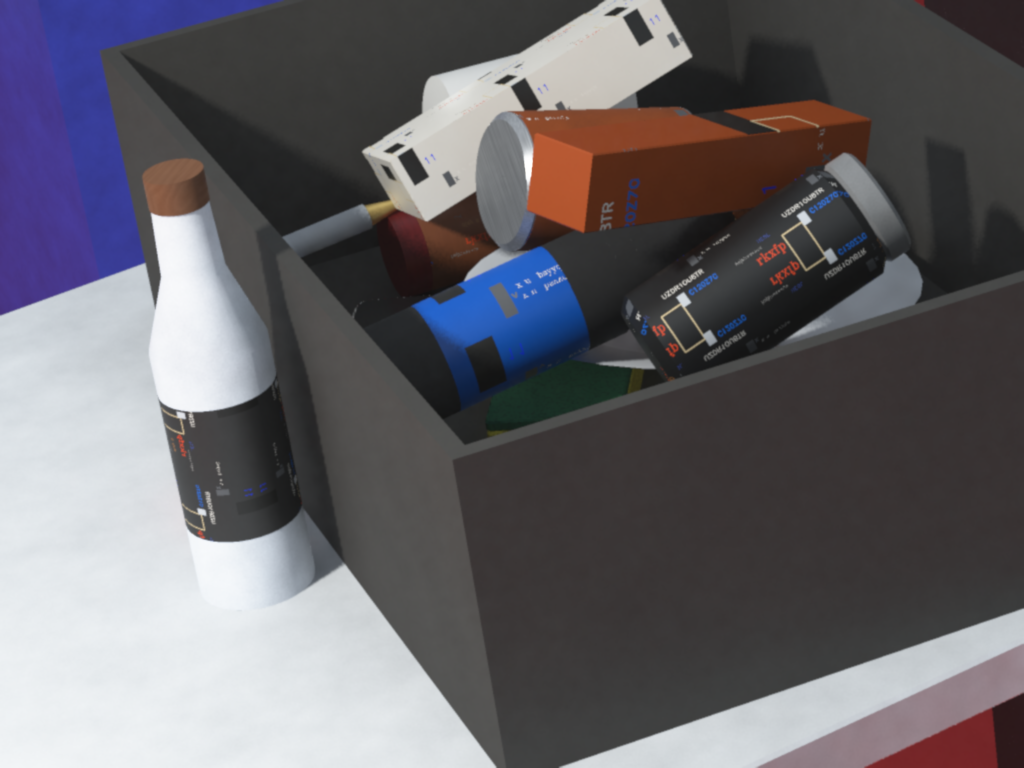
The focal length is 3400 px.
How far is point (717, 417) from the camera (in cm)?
151.4
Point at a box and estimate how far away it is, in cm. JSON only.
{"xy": [526, 82], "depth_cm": 187.6}
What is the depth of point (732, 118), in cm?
175.4
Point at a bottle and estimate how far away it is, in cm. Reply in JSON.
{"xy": [222, 408], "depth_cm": 167.2}
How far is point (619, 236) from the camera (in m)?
1.77
